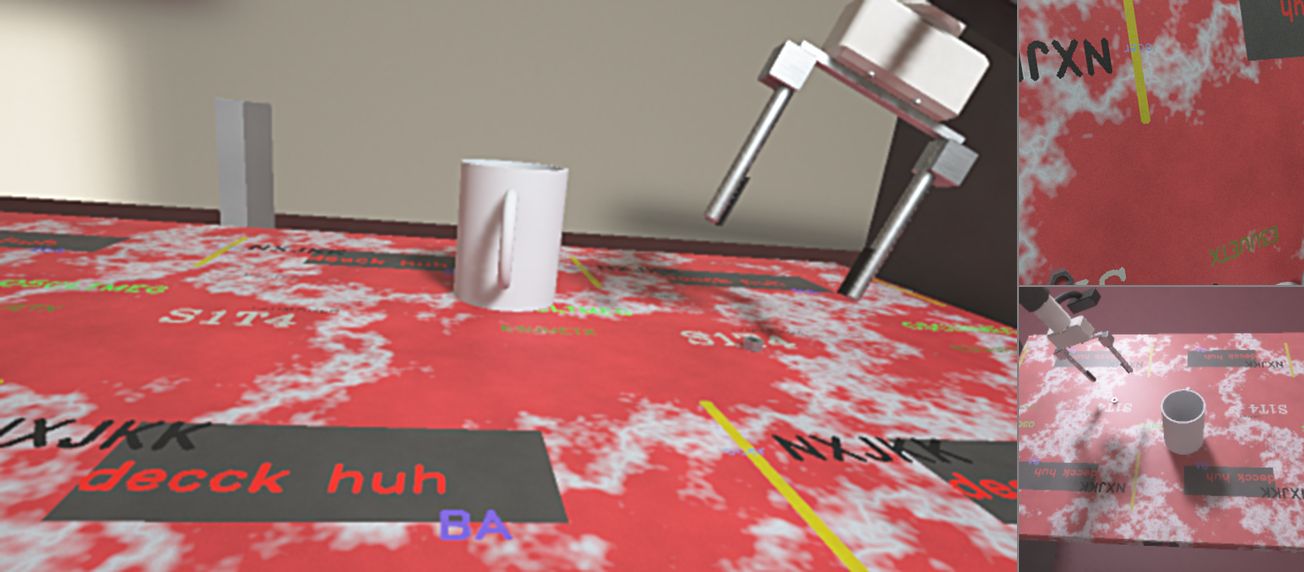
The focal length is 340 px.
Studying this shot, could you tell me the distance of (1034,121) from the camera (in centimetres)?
19.1

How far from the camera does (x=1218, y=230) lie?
0.258 metres

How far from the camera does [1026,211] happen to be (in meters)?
0.188

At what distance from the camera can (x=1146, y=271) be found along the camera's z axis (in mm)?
227

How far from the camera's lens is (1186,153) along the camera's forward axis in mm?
245

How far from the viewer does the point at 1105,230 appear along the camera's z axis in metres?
0.213

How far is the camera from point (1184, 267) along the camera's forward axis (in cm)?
24.2
